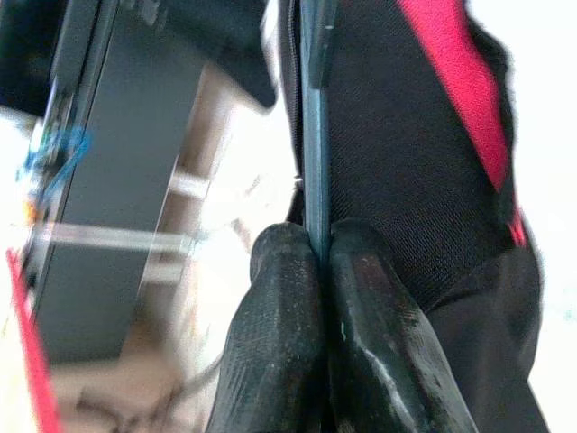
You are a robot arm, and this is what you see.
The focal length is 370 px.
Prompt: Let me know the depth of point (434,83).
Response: Approx. 4.5in

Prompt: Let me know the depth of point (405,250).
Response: Approx. 4.0in

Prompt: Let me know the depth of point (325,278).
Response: Approx. 3.0in

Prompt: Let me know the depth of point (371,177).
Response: Approx. 4.2in

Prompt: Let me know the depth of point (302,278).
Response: Approx. 2.6in

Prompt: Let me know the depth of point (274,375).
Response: Approx. 2.0in

